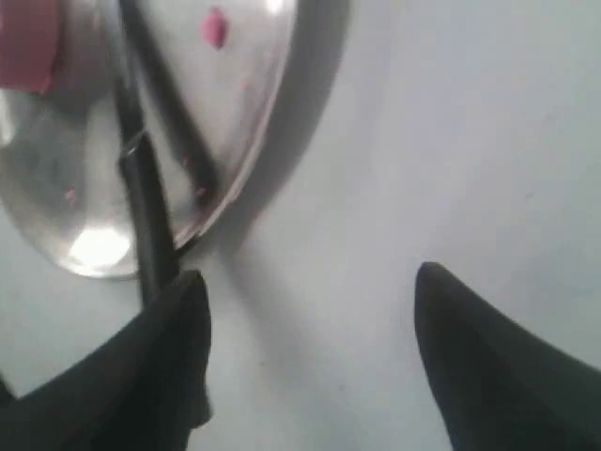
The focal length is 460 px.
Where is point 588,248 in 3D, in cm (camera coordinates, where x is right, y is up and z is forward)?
(7.6, -1.1, 12.3)

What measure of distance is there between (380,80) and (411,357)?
0.302ft

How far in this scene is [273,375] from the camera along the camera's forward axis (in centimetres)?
19.3

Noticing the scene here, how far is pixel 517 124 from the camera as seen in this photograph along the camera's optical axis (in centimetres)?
13.0

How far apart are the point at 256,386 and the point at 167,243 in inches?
2.88

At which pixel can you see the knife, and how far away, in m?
(142, 188), 0.181 m

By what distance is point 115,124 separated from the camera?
23.7 cm

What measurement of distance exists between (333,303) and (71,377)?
111mm

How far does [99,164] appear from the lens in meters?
0.249

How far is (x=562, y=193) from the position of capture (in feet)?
0.410

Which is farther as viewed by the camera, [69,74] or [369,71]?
[69,74]

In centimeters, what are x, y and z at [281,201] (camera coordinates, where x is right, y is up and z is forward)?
(-0.7, 0.2, 18.1)

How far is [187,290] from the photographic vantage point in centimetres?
10.5

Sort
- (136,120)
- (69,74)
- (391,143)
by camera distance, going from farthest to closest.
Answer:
(69,74) > (136,120) > (391,143)

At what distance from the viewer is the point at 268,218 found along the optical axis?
186 millimetres

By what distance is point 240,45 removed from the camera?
0.184m

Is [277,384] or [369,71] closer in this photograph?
[369,71]

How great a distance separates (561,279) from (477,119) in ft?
0.163
